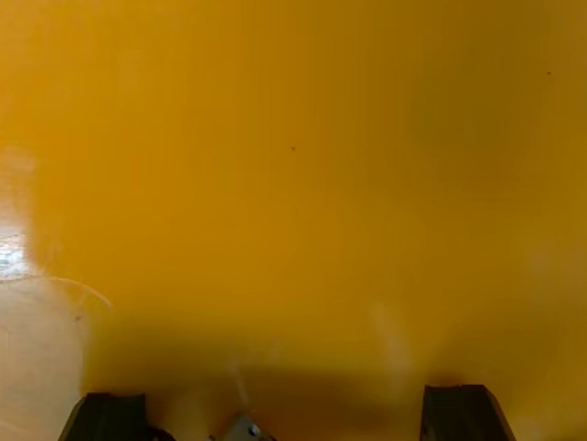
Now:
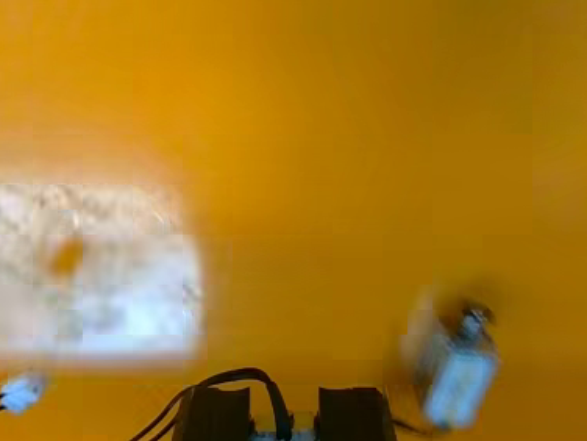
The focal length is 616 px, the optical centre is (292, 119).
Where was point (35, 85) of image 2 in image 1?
[80, 179]
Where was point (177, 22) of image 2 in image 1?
[267, 110]
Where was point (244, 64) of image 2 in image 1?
[345, 164]
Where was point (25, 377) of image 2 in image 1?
out of view
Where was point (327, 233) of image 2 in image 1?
[423, 366]
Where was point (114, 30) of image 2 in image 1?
[187, 117]
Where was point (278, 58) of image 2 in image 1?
[389, 158]
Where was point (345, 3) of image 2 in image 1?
[479, 95]
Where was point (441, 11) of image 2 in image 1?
out of view
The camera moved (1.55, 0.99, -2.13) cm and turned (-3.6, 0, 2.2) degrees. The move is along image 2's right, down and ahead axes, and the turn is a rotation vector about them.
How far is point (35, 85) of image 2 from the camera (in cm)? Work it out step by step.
Match in image 1: (80, 179)
Lens distortion: small
Without the rotation = (80, 179) rotated by (3.6, 0, -2.2) degrees = (83, 148)
Shift in y = 148 - 85 = 63 px
Pixels from centre = 148 - 119 = 29 px
Depth = (focal length * move down - pixels from centre * move ahead) / shift = (616 * 0.99 - 29 * (-2.13)) / 63 = (609.84 - (-61.77)) / 63 = 671.61 / 63 = 10.7 cm
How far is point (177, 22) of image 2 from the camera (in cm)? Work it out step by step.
Match in image 1: (267, 110)
Lens distortion: small
Without the rotation = (267, 110) rotated by (3.6, 0, -2.2) degrees = (266, 72)
Shift in x = 266 - 177 = 89 px
Pixels from centre = 266 - 292 = -26 px
Depth = (focal length * move right - pixels from centre * move ahead) / shift = (616 * 1.55 - (-26) * (-2.13)) / 89 = (954.8 - 55.38) / 89 = 899.42 / 89 = 10.1 cm
